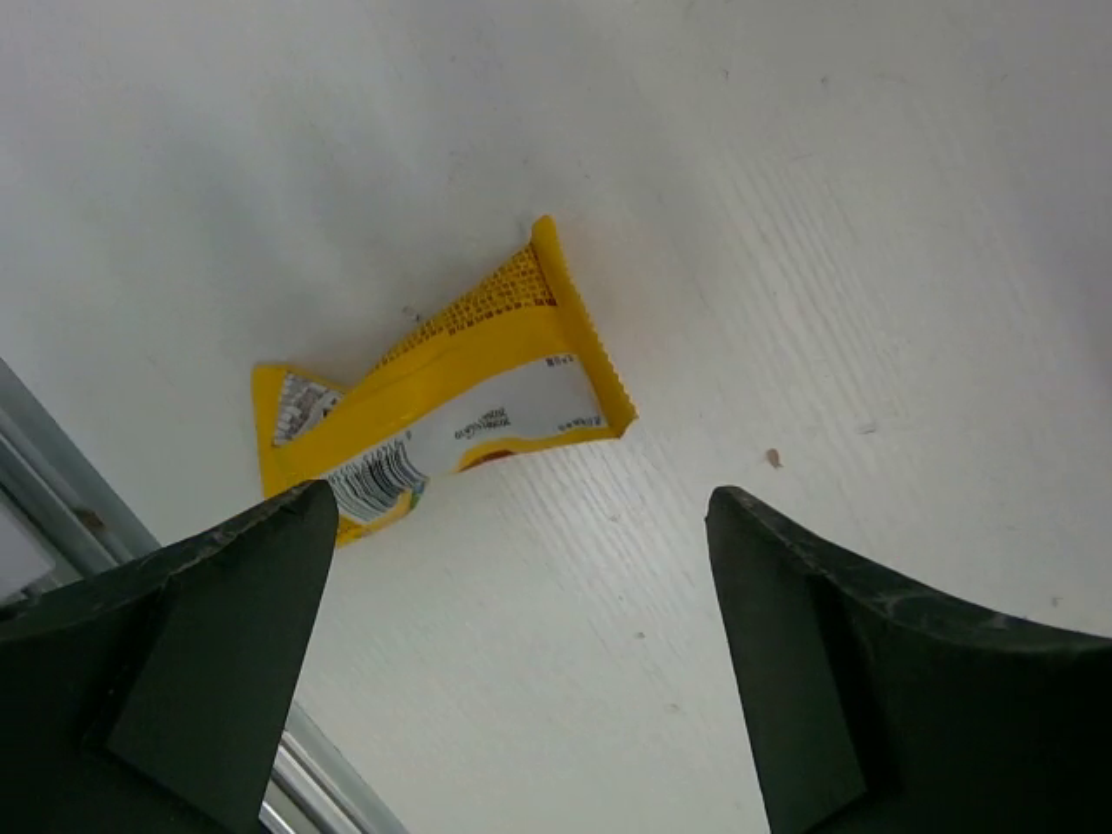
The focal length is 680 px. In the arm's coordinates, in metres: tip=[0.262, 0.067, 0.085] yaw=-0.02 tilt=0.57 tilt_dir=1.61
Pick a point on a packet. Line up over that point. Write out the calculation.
Packet: at (504, 374)
Spot straight below the gripper: (527, 452)
Offset right in the image: about -0.005 m
Offset up in the image: about 0.020 m
Image right, in the arm's axes = (cos(yaw), sin(yaw)) = (cos(-0.02), sin(-0.02)) = (1.000, -0.020)
Image up, in the arm's axes = (-sin(yaw), cos(yaw)) = (0.020, 1.000)
Move = offset right * image right + offset up * image up = -0.005 * (1.000, -0.020) + 0.020 * (0.020, 1.000) = (-0.005, 0.020) m
Goal = tip + move = (0.262, 0.067) + (-0.005, 0.020) = (0.257, 0.087) m
Length of the move = sqrt((-0.005)^2 + 0.020^2) = 0.021 m
Lined up before the move (within 0.02 m)? 0.021 >= 0.02, so no
